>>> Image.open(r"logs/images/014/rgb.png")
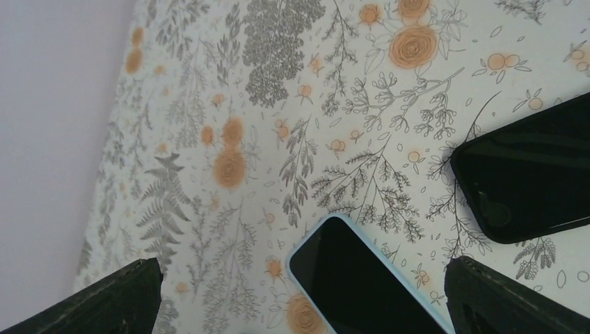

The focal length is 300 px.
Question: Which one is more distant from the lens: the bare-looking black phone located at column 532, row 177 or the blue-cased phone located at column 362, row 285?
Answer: Between the bare-looking black phone located at column 532, row 177 and the blue-cased phone located at column 362, row 285, the greater distance from the camera belongs to the blue-cased phone.

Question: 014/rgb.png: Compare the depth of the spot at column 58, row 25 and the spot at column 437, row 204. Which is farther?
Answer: When the spot at column 58, row 25 and the spot at column 437, row 204 are compared by camera distance, the farther is the spot at column 58, row 25.

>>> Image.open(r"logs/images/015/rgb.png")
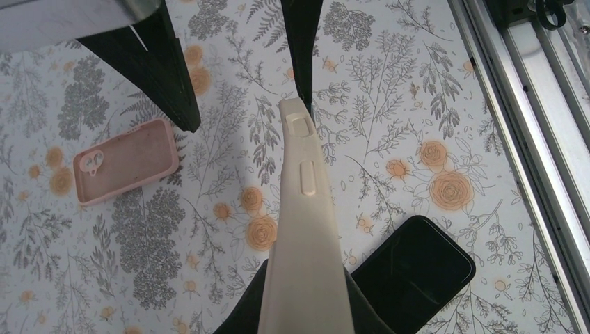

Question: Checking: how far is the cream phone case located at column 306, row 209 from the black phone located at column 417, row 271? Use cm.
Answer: The estimated distance from the black phone located at column 417, row 271 to the cream phone case located at column 306, row 209 is 26 centimetres.

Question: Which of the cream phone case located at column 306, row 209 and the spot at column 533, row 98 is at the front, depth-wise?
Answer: Of the cream phone case located at column 306, row 209 and the spot at column 533, row 98, the shallower in depth is the cream phone case located at column 306, row 209.

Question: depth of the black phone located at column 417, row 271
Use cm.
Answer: In this image, the depth of the black phone located at column 417, row 271 is roughly 29 centimetres.

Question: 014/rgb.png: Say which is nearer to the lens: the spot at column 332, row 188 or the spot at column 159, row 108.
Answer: Looking at the spot at column 332, row 188 and the spot at column 159, row 108, the camera sits closer to the spot at column 332, row 188.

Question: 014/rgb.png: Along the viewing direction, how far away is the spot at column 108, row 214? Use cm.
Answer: The depth at the spot at column 108, row 214 is 44 centimetres.

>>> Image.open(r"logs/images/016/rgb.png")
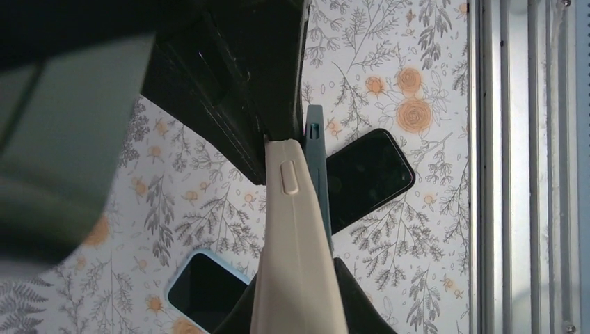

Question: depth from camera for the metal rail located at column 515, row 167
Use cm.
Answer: The depth of the metal rail located at column 515, row 167 is 33 centimetres.

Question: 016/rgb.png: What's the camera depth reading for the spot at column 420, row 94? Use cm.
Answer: The estimated depth of the spot at column 420, row 94 from the camera is 34 centimetres.

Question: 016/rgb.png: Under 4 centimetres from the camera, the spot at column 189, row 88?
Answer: No

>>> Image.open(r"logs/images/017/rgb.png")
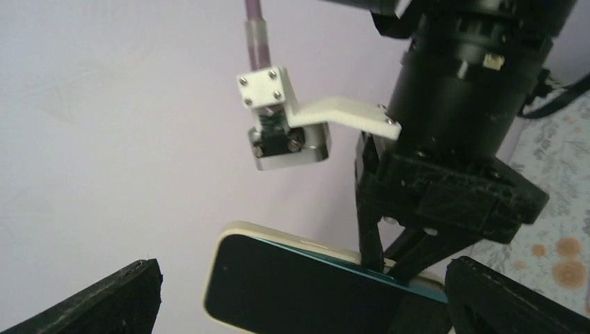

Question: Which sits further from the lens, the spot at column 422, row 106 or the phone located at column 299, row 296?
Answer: Between the phone located at column 299, row 296 and the spot at column 422, row 106, the object deeper in the scene is the phone located at column 299, row 296.

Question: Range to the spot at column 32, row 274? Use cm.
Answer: Looking through the camera, the spot at column 32, row 274 is about 43 centimetres away.

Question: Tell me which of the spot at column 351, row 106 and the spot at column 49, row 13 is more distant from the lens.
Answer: In terms of distance to the camera, between the spot at column 351, row 106 and the spot at column 49, row 13 the larger belongs to the spot at column 49, row 13.

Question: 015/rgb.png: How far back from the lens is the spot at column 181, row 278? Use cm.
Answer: The spot at column 181, row 278 has a depth from the camera of 35 centimetres.

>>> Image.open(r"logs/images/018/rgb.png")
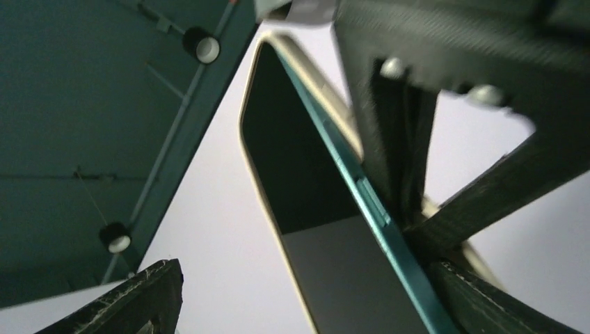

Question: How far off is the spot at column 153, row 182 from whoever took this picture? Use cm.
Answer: The spot at column 153, row 182 sits 229 centimetres from the camera.

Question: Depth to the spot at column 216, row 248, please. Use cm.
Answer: From the lens, the spot at column 216, row 248 is about 60 centimetres away.

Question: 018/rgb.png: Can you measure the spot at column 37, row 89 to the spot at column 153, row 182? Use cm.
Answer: Straight-line distance, the spot at column 37, row 89 to the spot at column 153, row 182: 91 centimetres.

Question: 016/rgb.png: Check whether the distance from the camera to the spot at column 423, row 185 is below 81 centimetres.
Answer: Yes

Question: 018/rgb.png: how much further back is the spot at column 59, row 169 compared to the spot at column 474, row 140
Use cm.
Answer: Depth-wise, the spot at column 59, row 169 exceeds the spot at column 474, row 140 by 158 centimetres.

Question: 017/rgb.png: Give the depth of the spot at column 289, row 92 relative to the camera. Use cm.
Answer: The spot at column 289, row 92 has a depth from the camera of 15 centimetres.

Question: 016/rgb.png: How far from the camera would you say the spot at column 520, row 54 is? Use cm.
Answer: The spot at column 520, row 54 lies at roughly 33 centimetres from the camera.

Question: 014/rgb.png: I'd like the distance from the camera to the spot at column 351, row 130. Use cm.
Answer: The depth at the spot at column 351, row 130 is 28 centimetres.

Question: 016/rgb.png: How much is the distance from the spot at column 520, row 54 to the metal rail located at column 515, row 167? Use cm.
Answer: Taking depth into account, the spot at column 520, row 54 and the metal rail located at column 515, row 167 are 13 centimetres apart.

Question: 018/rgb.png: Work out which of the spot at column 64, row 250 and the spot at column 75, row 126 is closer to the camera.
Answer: For the spot at column 64, row 250 versus the spot at column 75, row 126, closer to the camera is the spot at column 75, row 126.

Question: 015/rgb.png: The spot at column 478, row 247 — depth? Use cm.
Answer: Seen from the camera, the spot at column 478, row 247 lies at a depth of 29 centimetres.

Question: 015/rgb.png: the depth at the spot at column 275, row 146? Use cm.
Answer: The distance from the camera to the spot at column 275, row 146 is 35 centimetres.

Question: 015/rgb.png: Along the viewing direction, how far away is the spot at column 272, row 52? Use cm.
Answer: The spot at column 272, row 52 lies at roughly 38 centimetres from the camera.

